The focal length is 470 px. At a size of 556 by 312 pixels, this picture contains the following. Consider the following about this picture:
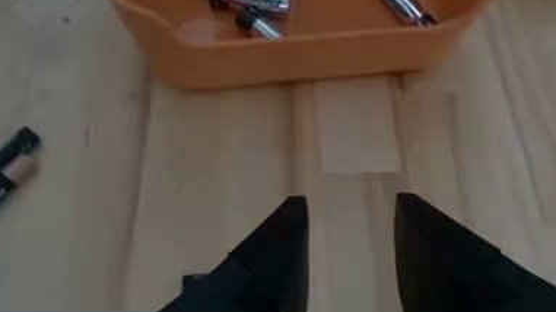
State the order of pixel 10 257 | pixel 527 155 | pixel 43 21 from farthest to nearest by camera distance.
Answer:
pixel 43 21
pixel 527 155
pixel 10 257

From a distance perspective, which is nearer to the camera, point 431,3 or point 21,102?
point 21,102

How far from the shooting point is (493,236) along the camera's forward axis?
23.5cm

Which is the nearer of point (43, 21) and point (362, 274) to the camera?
point (362, 274)

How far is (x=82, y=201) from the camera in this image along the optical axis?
0.777 feet

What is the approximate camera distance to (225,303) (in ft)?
0.202

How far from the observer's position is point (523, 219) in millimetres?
239

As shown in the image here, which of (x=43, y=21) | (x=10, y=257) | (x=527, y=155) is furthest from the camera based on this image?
(x=43, y=21)

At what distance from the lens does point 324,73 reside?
0.851 ft

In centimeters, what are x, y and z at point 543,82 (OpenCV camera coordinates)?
(16.2, -4.5, 28.0)

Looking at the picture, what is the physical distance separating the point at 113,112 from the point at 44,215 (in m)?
0.063

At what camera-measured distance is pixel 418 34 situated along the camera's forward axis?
0.231 metres

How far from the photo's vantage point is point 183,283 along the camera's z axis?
0.692 ft

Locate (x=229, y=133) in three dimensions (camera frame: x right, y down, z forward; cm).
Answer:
(-2.6, -1.2, 25.7)

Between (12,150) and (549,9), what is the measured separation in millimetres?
337

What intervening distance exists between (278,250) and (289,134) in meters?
0.182

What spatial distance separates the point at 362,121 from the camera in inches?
10.35

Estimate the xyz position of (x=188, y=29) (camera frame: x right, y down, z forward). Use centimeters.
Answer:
(-5.3, -7.6, 28.5)

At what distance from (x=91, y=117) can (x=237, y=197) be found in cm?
9.3

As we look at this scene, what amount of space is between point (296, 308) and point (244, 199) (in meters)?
0.158

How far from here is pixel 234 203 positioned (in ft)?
0.784

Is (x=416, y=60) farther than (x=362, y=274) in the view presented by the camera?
Yes

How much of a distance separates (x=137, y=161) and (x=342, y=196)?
0.107 m
